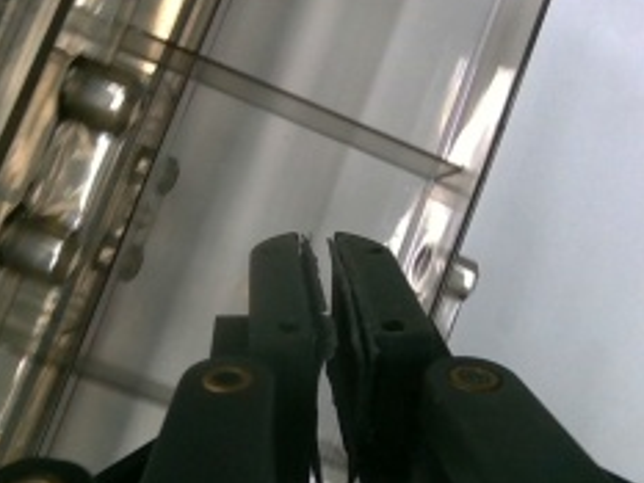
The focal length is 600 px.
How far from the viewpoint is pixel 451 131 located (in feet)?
0.627

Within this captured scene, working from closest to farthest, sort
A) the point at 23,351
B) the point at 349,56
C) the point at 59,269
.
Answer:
the point at 59,269 → the point at 23,351 → the point at 349,56

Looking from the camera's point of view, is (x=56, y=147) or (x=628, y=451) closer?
(x=56, y=147)

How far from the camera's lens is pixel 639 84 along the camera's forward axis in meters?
0.204

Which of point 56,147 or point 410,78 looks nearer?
point 56,147

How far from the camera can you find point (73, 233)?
0.089 m

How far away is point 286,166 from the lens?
180 mm

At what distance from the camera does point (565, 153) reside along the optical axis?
198mm

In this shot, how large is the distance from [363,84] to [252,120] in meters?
0.036

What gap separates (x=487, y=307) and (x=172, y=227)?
0.099 m

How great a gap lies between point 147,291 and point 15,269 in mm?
84

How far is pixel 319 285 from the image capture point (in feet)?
0.324

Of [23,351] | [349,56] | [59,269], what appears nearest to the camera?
[59,269]

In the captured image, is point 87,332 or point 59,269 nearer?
point 59,269

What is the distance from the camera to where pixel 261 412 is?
66 millimetres

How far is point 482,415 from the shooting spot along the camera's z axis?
0.067 m

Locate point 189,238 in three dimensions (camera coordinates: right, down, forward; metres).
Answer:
(-0.039, -0.001, 0.173)

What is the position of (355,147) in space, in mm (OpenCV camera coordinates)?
(10, -29, 185)

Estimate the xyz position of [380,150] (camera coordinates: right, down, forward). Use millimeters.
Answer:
(17, -28, 186)

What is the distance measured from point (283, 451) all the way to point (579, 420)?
0.147 m

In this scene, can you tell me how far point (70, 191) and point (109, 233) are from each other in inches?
3.21

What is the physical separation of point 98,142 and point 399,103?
11.7 centimetres

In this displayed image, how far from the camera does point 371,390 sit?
79 mm
